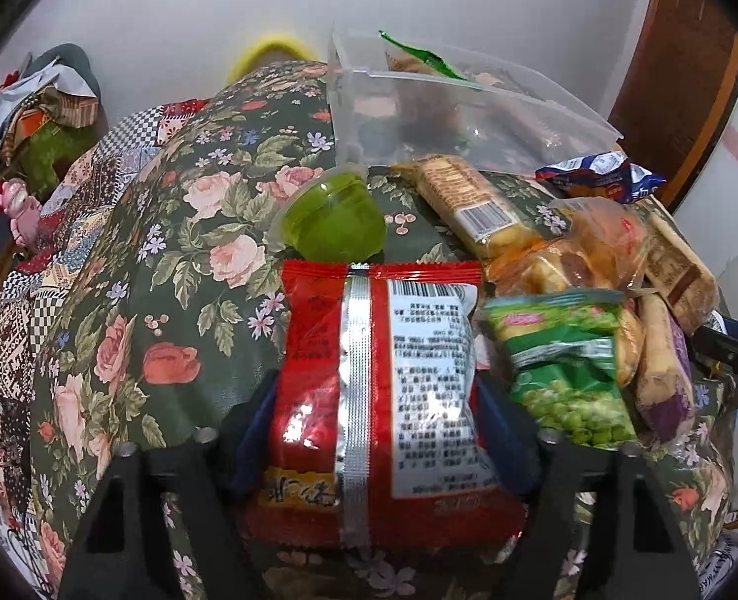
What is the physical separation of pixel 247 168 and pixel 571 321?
21.9 centimetres

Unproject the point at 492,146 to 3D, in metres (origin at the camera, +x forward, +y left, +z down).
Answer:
(0.189, -0.090, -0.113)

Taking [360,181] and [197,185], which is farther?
[197,185]

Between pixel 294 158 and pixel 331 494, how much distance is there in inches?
8.31

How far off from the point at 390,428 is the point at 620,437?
0.274 ft

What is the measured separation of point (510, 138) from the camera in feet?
0.60

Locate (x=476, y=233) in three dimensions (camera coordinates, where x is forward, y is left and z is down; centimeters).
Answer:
(13.4, -5.0, -3.1)

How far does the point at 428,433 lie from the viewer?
8.2 centimetres

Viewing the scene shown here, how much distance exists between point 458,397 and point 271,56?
142.8cm

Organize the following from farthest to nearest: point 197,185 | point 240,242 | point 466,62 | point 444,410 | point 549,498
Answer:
1. point 466,62
2. point 197,185
3. point 240,242
4. point 444,410
5. point 549,498

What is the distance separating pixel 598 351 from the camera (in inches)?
3.34

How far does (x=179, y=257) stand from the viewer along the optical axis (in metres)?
0.15

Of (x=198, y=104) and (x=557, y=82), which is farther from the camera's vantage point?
(x=557, y=82)

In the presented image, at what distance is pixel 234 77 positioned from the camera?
37.73 inches

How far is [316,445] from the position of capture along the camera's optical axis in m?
0.08

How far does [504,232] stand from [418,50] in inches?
5.55

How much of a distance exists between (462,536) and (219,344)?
12.1cm

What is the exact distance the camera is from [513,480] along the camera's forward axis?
0.203 ft

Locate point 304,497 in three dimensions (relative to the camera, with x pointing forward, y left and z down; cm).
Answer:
(7.5, 2.0, 5.8)

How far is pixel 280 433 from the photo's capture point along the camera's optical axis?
84 mm

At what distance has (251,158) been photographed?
7.90 inches

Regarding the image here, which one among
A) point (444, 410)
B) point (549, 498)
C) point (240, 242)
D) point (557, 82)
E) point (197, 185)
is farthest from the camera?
point (557, 82)

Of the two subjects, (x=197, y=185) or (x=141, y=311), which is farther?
(x=197, y=185)
